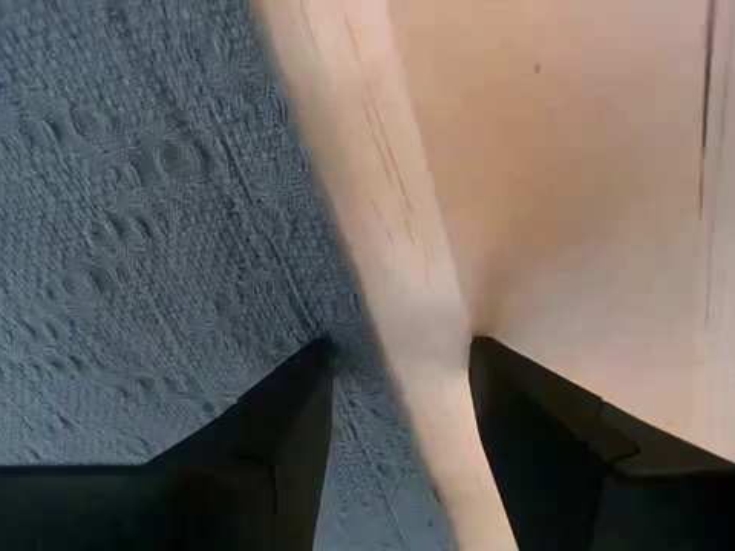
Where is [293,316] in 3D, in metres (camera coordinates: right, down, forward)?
(-0.016, 0.008, 0.104)

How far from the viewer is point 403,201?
0.298 feet

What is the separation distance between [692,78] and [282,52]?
64mm

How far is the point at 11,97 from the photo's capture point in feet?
0.276

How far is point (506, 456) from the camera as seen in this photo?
3.39 inches

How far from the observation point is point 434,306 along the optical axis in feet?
0.335

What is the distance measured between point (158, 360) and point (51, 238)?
0.112 feet

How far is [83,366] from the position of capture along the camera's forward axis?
0.378 feet

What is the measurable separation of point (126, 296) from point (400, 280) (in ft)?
0.189

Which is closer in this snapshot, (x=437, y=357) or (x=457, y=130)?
(x=457, y=130)

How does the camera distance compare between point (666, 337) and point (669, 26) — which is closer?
point (669, 26)

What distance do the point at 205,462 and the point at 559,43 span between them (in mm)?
77

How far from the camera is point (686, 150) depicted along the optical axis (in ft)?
0.272

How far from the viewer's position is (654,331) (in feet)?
0.336

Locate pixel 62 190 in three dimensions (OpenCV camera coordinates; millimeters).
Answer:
(-58, -16, 93)

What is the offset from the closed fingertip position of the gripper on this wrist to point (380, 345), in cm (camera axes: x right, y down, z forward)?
(-0.6, -0.4, -0.2)

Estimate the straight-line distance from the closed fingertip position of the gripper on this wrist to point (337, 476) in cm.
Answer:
4.2

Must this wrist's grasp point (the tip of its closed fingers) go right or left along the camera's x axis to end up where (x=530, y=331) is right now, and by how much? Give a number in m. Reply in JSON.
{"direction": "right", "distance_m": 0.025}

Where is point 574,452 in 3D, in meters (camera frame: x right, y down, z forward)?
(0.027, 0.023, 0.065)

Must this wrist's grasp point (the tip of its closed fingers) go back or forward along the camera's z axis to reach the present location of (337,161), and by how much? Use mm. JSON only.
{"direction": "back", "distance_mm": 21}

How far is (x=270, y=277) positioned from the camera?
0.100 metres

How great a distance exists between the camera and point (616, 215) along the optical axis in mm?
90

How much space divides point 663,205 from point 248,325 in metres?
0.083

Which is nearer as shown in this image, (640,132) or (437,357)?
(640,132)
